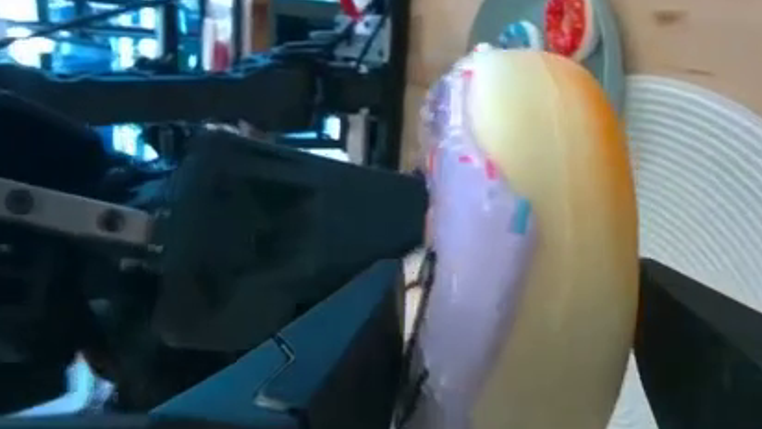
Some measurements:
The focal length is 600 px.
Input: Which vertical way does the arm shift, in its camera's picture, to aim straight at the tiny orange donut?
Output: Up.
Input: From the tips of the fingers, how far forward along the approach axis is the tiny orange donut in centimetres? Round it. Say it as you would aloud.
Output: Twenty-nine centimetres.
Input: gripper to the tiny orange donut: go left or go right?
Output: Right.
